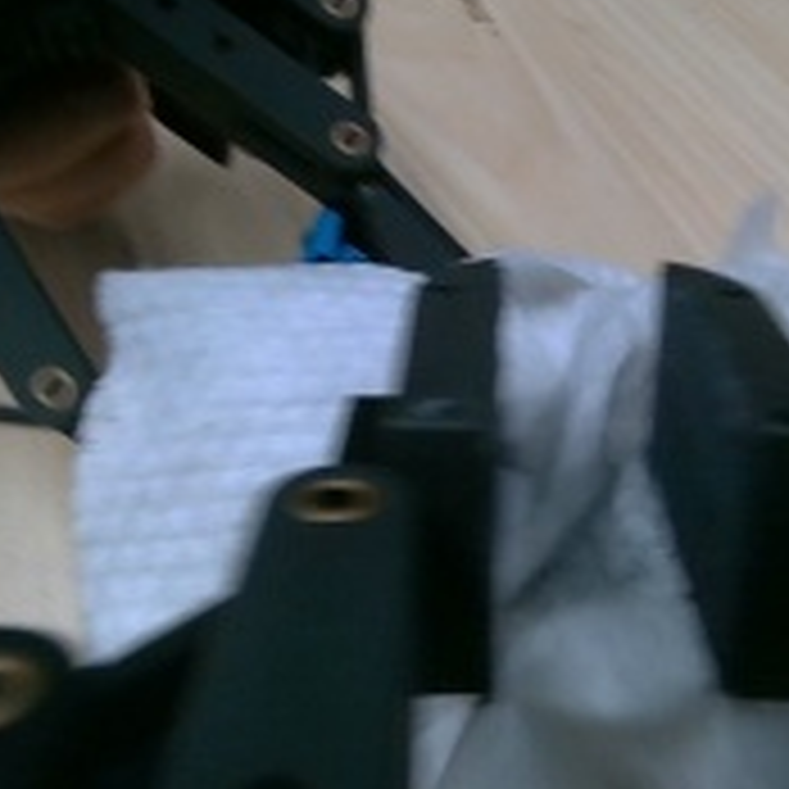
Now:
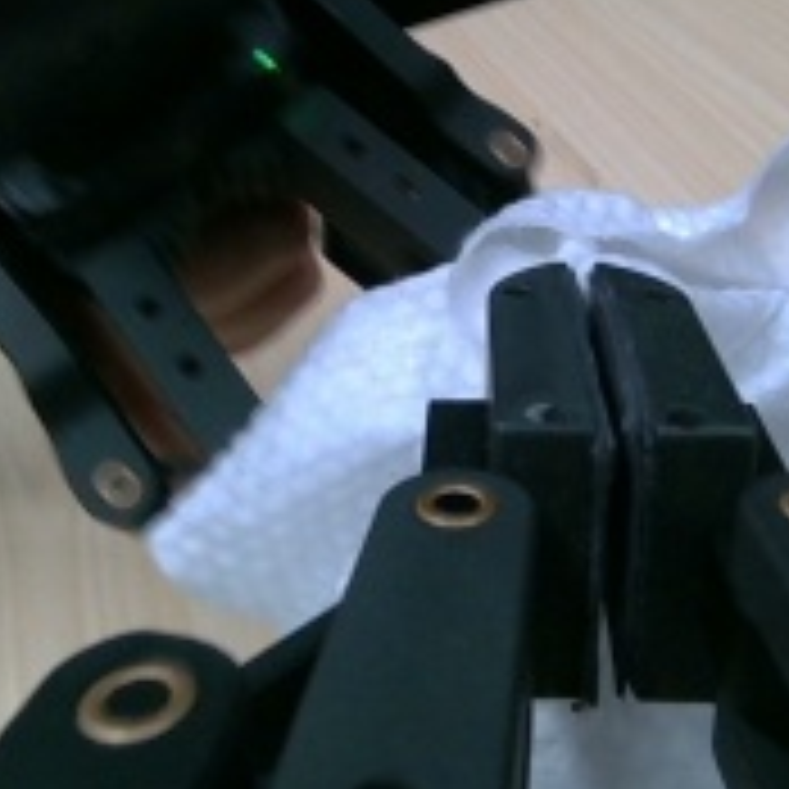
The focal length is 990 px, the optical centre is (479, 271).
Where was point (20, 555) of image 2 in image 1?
out of view
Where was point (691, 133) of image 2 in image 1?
out of view
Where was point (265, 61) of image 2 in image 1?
moved
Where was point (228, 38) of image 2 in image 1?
moved
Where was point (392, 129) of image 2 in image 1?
moved
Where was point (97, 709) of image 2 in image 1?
on the gripper
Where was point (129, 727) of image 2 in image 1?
on the gripper
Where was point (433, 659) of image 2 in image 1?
on the gripper
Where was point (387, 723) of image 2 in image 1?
on the gripper
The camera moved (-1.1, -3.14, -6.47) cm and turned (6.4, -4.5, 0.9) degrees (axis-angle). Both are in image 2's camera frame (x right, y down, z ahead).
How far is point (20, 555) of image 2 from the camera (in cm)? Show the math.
Match in image 1: out of view, so can't triangulate
Depth ≈ 28.4 cm
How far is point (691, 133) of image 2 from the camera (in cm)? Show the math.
Match in image 1: out of view, so can't triangulate
Depth ≈ 40.0 cm
